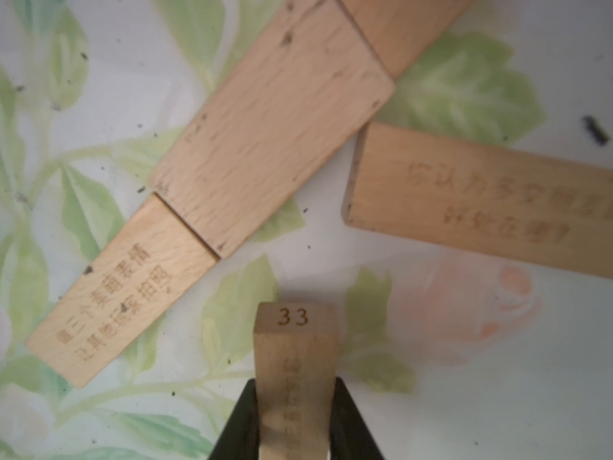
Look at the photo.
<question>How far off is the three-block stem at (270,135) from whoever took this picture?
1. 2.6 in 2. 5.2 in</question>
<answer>1. 2.6 in</answer>
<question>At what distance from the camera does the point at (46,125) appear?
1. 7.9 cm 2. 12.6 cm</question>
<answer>1. 7.9 cm</answer>
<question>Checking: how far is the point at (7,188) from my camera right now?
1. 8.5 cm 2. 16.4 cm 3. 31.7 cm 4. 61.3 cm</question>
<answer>1. 8.5 cm</answer>
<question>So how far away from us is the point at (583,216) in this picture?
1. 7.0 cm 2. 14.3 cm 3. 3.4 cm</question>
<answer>1. 7.0 cm</answer>
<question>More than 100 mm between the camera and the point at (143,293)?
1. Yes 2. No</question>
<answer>2. No</answer>
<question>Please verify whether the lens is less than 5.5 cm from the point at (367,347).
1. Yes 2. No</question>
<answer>2. No</answer>
